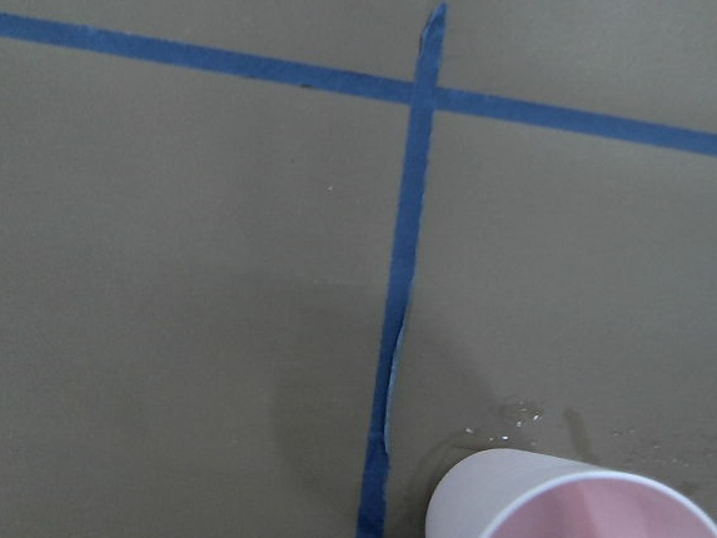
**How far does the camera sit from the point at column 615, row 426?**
0.228 m.

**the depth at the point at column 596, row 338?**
0.231 m.

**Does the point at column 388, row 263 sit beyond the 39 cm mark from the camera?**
No.

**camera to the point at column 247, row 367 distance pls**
0.222 m.

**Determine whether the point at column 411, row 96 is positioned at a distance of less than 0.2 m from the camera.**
No.

